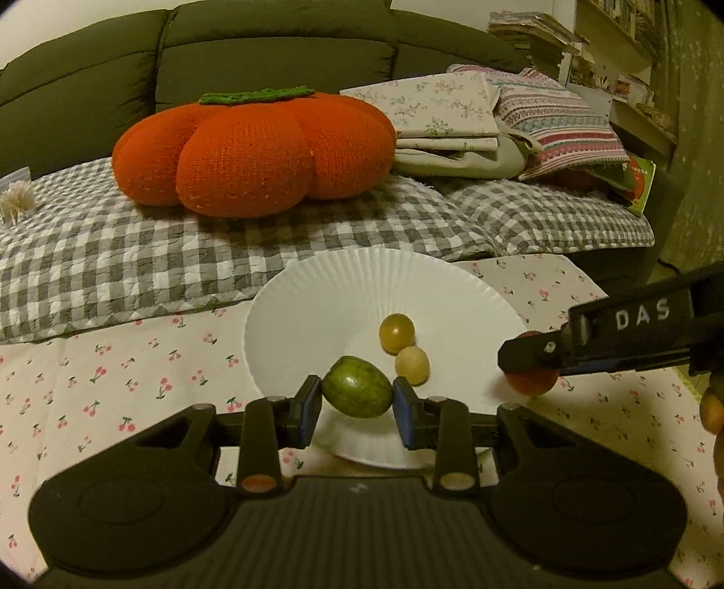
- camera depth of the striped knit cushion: 49.0cm
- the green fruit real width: 3.1cm
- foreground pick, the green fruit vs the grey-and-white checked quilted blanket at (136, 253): the green fruit
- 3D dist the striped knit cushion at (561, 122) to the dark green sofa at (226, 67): 72.0cm
